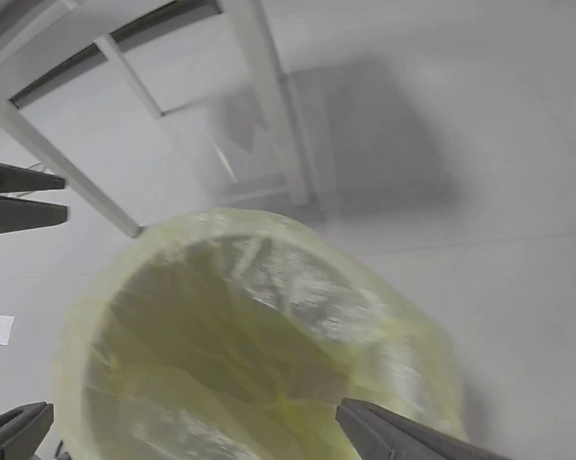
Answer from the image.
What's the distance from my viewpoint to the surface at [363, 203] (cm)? Looks like 49.8 cm.
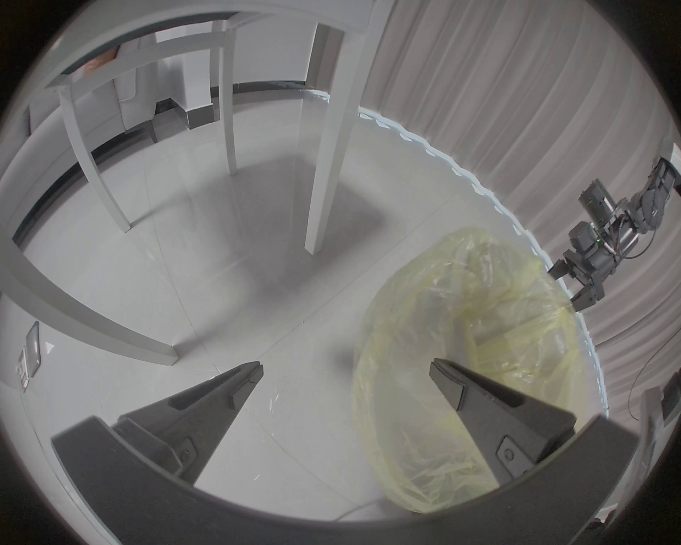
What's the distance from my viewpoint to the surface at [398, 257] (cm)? Looks like 44.1 cm.
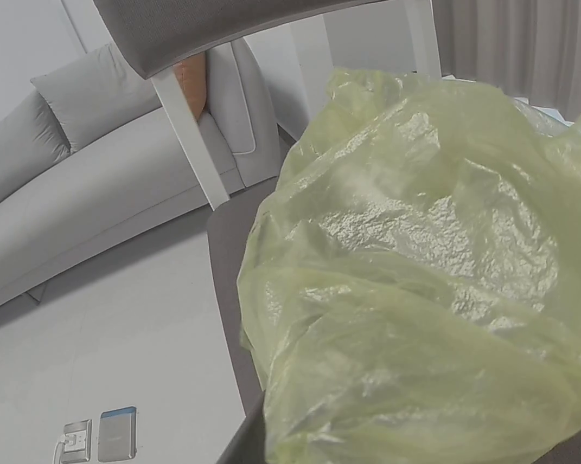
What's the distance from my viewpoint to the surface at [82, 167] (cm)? Looks like 85.1 cm.
